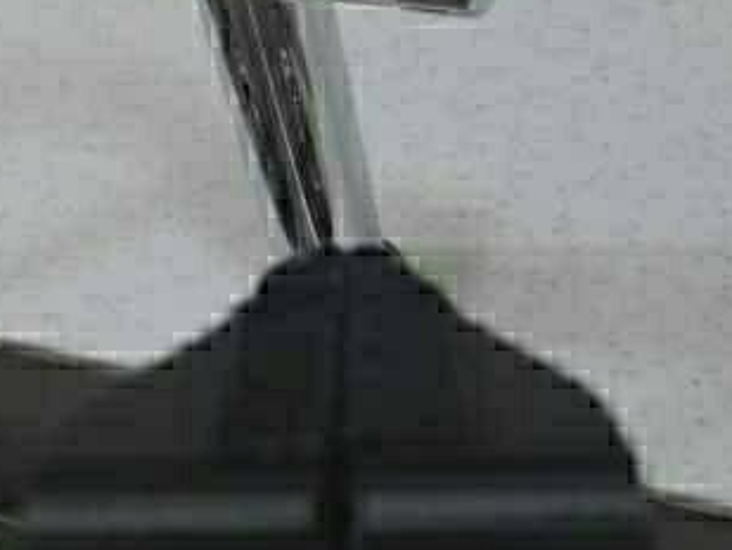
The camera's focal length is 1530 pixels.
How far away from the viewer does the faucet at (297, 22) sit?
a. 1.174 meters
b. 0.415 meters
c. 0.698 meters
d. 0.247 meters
b. 0.415 meters
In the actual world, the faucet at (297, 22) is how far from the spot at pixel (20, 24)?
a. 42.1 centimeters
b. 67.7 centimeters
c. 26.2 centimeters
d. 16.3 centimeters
c. 26.2 centimeters
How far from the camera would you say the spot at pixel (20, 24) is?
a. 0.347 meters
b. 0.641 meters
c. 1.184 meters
b. 0.641 meters
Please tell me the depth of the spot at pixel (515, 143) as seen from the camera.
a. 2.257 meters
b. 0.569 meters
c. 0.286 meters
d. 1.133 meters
b. 0.569 meters
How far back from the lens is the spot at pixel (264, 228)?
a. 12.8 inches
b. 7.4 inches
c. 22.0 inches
c. 22.0 inches
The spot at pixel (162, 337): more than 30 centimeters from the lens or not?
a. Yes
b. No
a. Yes
